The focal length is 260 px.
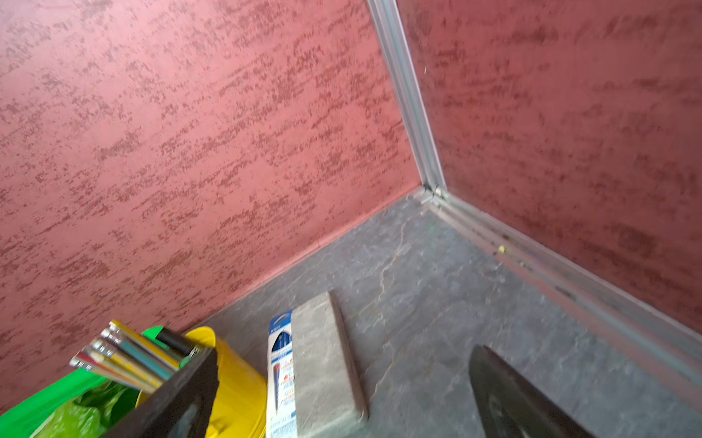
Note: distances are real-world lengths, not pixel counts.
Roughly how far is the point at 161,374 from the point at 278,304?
8.36 inches

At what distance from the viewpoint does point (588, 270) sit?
0.34 meters

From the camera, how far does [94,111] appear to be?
0.36 metres

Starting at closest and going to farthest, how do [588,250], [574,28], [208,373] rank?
[208,373], [574,28], [588,250]

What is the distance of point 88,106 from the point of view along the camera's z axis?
1.165 ft

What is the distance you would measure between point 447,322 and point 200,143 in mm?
442

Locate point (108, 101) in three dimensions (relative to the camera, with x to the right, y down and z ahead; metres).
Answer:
(-0.353, -0.159, 0.361)

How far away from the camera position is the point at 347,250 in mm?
491

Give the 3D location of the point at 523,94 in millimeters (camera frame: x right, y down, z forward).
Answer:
(188, -127, 292)

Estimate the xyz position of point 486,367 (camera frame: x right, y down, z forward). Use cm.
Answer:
(4.4, 4.6, 8.8)

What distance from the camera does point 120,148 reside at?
0.39m

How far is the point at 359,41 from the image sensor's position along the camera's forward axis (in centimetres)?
44.1

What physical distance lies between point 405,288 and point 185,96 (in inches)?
16.82

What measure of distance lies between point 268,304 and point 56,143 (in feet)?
1.28

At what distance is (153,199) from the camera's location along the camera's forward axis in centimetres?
42.8

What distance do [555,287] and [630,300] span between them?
0.211 feet

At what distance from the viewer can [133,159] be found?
397 millimetres

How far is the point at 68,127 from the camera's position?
357 millimetres

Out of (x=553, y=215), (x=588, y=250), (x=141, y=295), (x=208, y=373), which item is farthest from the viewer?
(x=141, y=295)

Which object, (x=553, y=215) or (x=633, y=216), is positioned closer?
(x=633, y=216)

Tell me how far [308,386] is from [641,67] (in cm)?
38.5

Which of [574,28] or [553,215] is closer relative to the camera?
[574,28]

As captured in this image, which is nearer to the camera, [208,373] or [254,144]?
[208,373]
